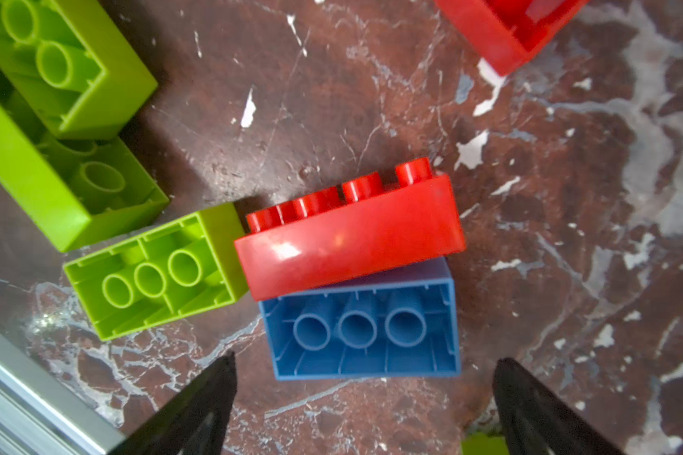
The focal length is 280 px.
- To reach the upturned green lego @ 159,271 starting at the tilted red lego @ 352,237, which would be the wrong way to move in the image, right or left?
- Right.
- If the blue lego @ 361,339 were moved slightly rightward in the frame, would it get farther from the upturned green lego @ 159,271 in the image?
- Yes.
